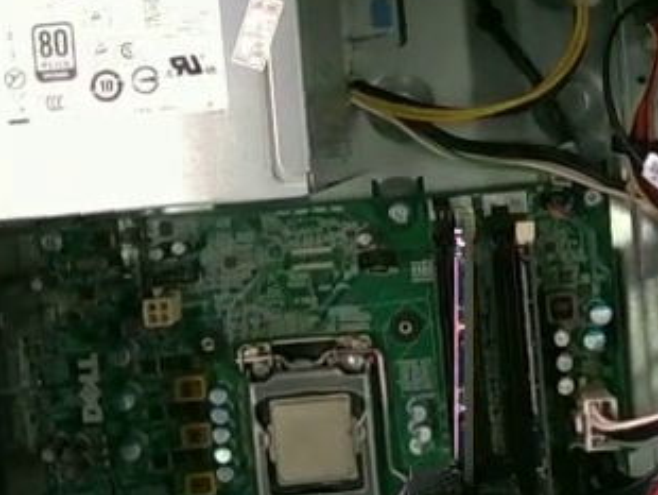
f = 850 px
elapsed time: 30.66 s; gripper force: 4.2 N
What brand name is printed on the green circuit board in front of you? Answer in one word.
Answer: Dell
distance from camera to point (x=209, y=489), in centimeters? Roughly is fine.
Answer: Roughly 33 cm.
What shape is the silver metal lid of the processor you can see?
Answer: Roughly square
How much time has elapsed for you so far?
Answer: 30.66 s
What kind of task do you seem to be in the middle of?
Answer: Working on the inside of an opened desktop computer.
